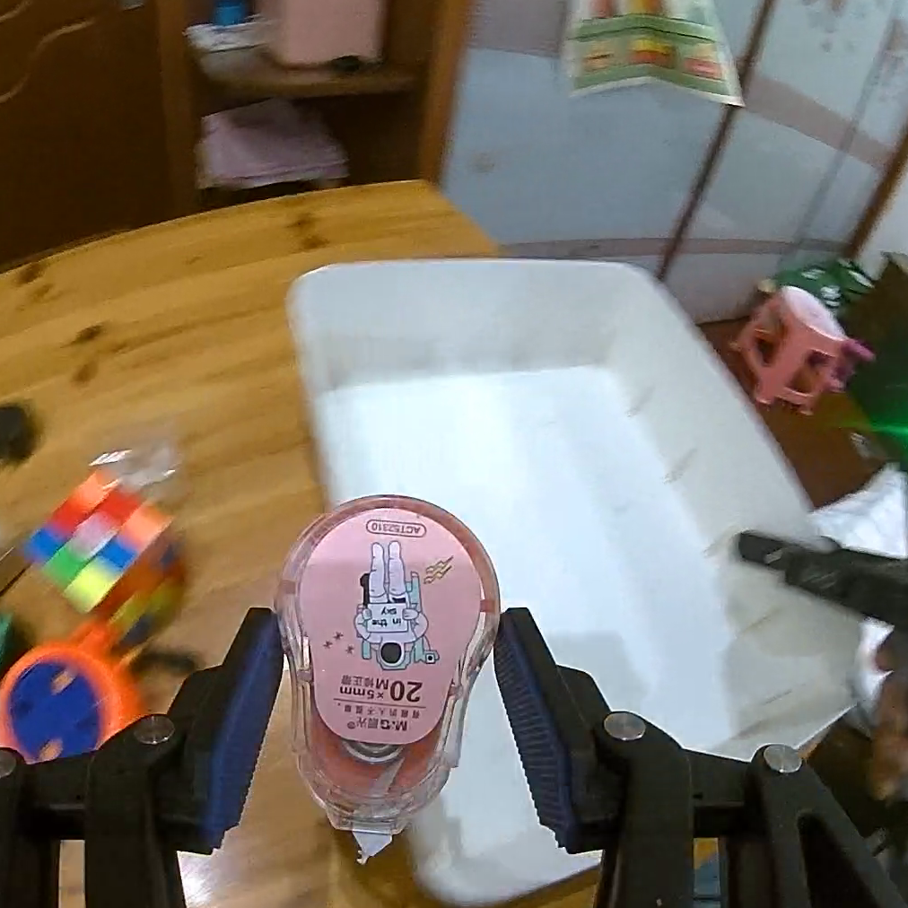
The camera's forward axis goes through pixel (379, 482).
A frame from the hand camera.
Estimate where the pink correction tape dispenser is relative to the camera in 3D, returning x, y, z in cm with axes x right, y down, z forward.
(0.0, 2.6, 11.0)

